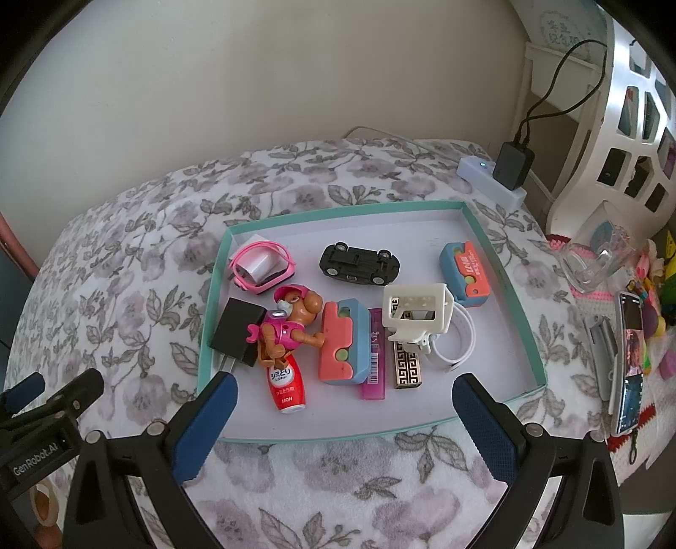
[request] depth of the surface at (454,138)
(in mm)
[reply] 453 millimetres from the camera.
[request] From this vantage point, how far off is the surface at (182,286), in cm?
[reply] Depth: 28.2 centimetres.
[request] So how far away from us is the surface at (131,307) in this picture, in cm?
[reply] The surface at (131,307) sits about 27.2 centimetres away.
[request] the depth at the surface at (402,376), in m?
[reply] Somewhere near 0.194 metres.
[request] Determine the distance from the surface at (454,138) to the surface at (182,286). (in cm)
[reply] I get 58.2 centimetres.
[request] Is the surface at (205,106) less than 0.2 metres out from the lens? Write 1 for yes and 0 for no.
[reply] 0
